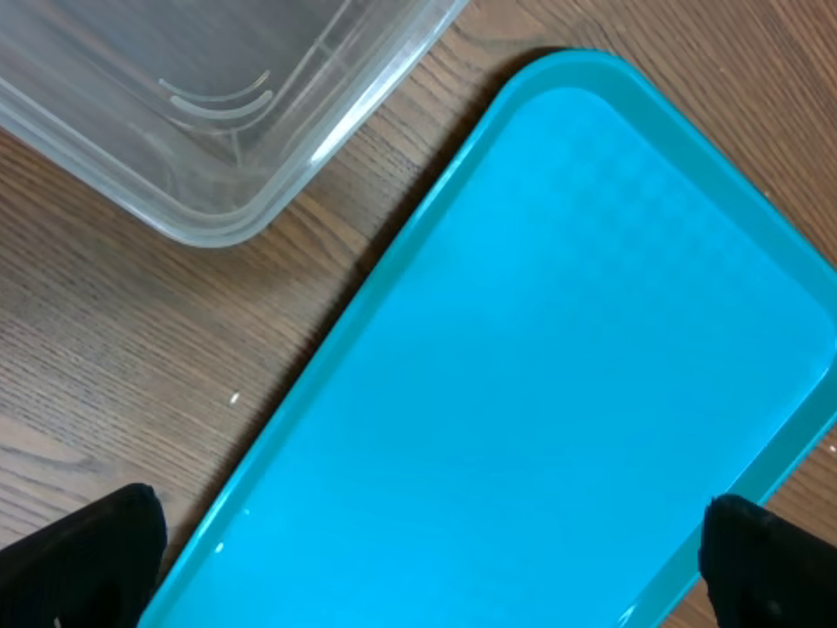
how far ahead along the gripper direction is the teal tray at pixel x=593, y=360
20.2 centimeters

Am I to the right of the teal tray, meaning I should slide left? (Y/N)
N

